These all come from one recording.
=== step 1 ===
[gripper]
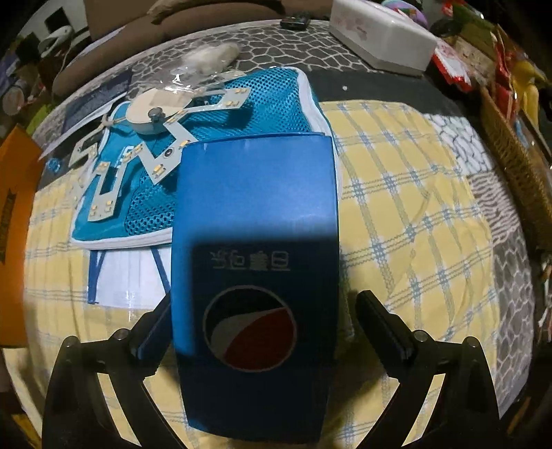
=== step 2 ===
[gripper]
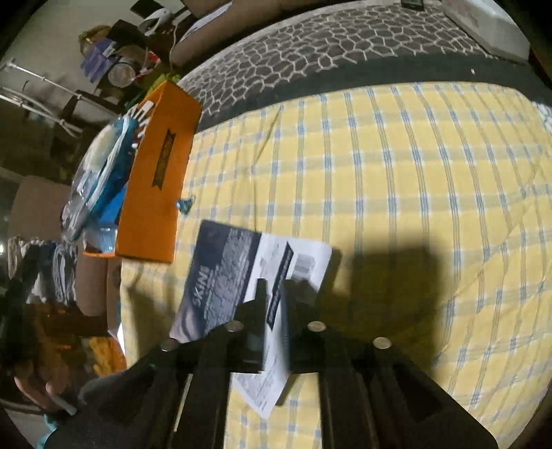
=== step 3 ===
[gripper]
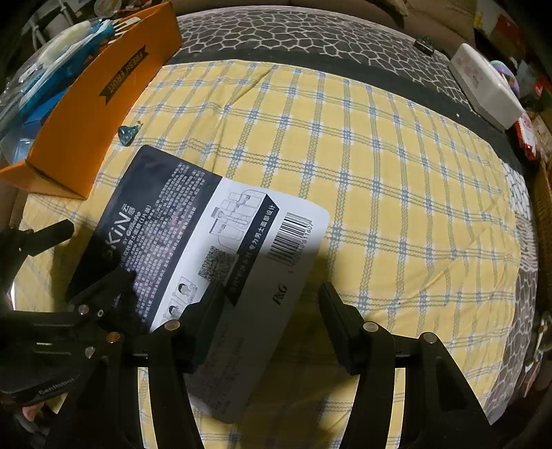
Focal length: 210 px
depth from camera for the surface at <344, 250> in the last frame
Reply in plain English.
That's 5.7 inches.
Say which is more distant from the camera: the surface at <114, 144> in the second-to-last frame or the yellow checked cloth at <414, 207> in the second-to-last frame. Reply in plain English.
The surface at <114, 144> in the second-to-last frame is the more distant one.
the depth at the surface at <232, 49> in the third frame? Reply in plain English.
8.5 inches or so.
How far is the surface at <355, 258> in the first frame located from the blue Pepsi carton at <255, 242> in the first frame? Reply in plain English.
3.2 inches or so.
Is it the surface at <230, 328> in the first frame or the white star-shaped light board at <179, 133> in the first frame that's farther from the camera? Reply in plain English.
My answer is the white star-shaped light board at <179, 133> in the first frame.
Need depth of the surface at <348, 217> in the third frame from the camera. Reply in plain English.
The depth is 6.0 inches.
